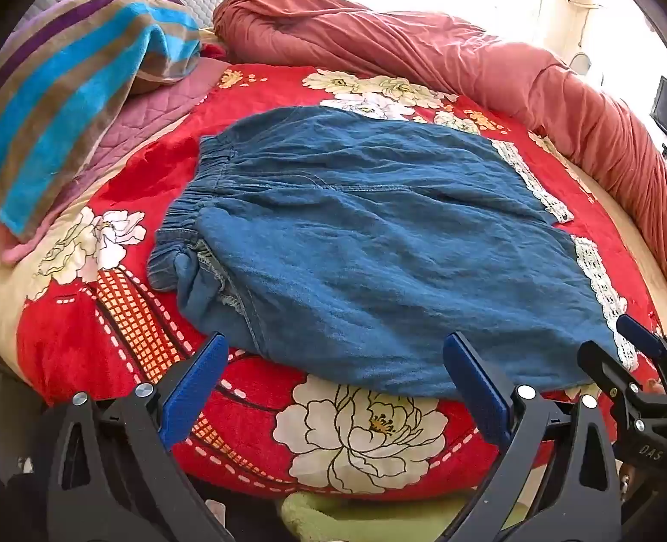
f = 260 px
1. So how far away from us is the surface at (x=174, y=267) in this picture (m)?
0.151 m.
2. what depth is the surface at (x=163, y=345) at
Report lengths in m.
0.135 m.
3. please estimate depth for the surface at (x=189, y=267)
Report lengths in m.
0.151 m.
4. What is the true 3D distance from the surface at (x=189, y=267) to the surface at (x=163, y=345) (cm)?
5.3 cm.
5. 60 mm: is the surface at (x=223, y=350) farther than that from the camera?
Yes.
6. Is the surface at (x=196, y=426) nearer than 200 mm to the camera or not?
Yes.
